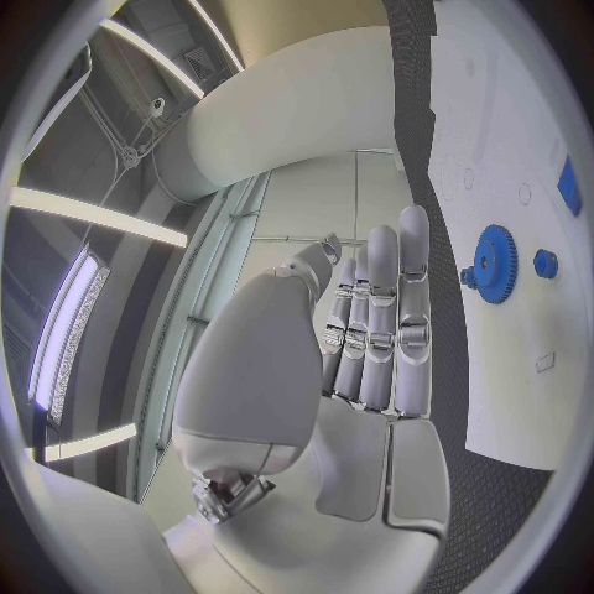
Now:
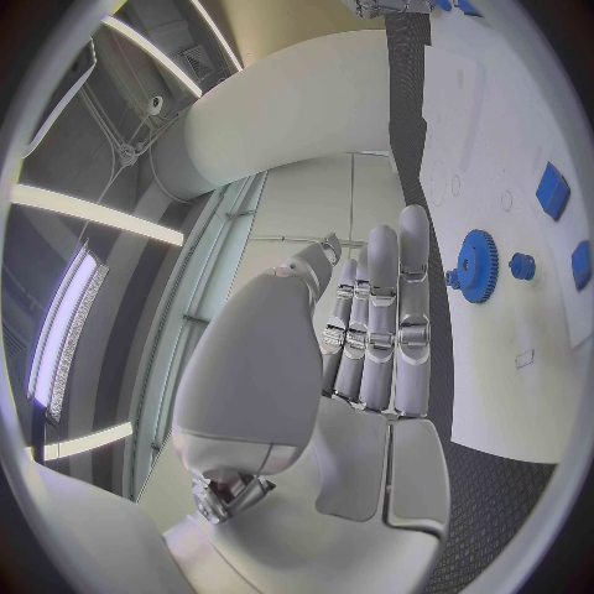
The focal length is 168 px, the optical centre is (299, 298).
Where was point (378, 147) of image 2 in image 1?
[381, 145]
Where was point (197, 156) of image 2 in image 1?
[200, 157]
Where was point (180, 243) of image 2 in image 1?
[183, 244]
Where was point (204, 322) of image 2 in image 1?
[207, 323]
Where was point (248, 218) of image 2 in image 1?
[251, 218]
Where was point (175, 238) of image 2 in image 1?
[178, 239]
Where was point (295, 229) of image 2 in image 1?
[299, 229]
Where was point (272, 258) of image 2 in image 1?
[277, 258]
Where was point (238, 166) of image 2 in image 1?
[241, 166]
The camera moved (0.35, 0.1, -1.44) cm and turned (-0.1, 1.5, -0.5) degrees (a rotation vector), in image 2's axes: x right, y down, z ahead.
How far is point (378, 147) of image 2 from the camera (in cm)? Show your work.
Same point in image 1: (381, 145)
Lens distortion: too large to triangulate
Depth by eye ≈ 96.4 cm
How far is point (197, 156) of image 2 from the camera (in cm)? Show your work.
Same point in image 1: (200, 157)
Lens distortion: too large to triangulate
Depth by eye ≈ 111.7 cm
